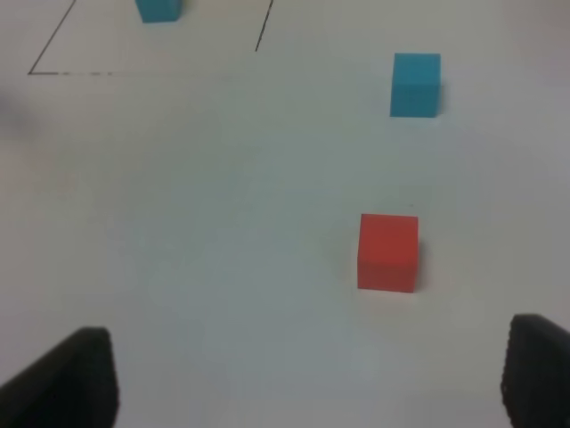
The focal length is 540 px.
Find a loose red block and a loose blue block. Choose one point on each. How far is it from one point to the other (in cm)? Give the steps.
Loose red block: pixel (386, 252), depth ≈ 37.0 cm
Loose blue block: pixel (415, 83), depth ≈ 46.7 cm
Offset in the image plane ≈ 14.5 cm
Depth offset = 46.7 − 37.0 = 9.7 cm
Straight-line distance = √(offset in the image plane² + depth offset²) = √(14.5² + 9.7²) = 17.4 cm
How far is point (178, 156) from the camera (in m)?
0.500
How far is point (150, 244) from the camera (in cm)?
44.0
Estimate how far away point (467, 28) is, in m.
0.581
